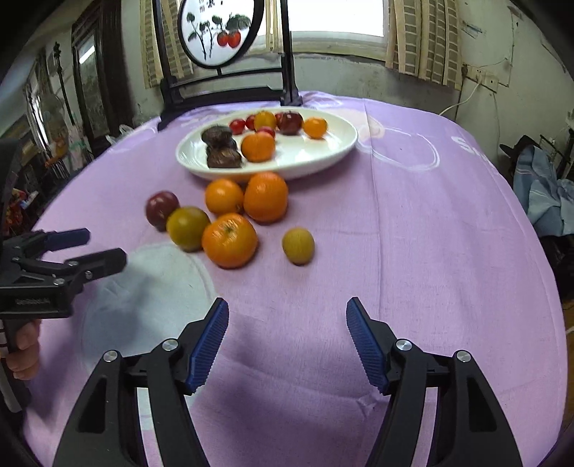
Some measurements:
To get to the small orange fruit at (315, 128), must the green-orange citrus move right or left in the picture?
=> right
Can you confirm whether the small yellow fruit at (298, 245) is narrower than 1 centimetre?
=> no
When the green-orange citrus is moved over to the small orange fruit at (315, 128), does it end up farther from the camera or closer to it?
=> farther
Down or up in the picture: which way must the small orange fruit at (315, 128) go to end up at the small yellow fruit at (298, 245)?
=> down
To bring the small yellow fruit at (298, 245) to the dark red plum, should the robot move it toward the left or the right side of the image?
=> left
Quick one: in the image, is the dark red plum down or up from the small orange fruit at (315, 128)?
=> down
